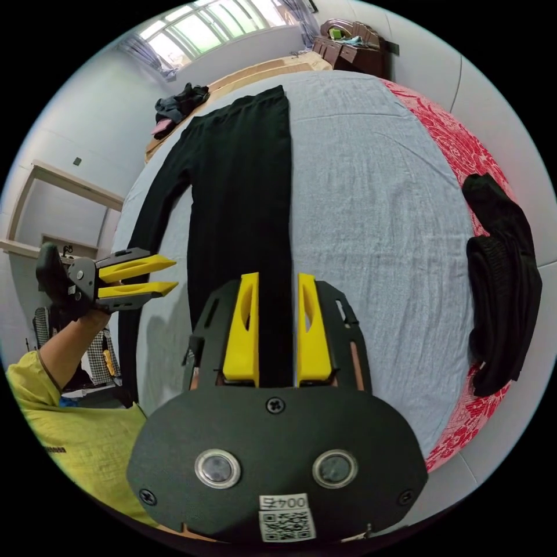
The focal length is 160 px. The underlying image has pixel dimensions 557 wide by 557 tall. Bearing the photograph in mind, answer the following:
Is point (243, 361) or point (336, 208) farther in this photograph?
point (336, 208)

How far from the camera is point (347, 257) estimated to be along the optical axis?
0.508 ft

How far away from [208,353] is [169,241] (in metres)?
0.386

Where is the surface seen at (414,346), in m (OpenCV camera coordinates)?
(0.135, 0.063, 0.118)

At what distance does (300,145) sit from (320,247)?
16.8cm

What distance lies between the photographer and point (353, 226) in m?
0.153

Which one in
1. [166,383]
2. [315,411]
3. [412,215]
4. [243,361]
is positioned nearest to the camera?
[315,411]

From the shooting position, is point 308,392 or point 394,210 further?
point 394,210

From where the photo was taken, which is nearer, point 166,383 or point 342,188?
point 342,188

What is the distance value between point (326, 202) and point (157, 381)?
22.06 inches

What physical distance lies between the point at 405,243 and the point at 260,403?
180 millimetres

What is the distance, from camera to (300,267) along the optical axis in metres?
0.179

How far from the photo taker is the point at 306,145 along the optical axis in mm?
183

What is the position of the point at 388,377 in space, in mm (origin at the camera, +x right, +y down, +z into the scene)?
(113, 95, 124)

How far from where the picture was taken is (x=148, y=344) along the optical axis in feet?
1.120

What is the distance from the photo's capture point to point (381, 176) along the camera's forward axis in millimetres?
142

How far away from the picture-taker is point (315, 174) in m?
0.174

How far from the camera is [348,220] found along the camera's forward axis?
0.155m

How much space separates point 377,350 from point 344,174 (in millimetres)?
200

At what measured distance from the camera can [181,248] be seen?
321 millimetres

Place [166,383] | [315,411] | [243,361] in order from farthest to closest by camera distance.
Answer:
[166,383], [243,361], [315,411]

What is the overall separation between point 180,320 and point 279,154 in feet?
1.191

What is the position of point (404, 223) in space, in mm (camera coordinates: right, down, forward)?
(133, -63, 132)
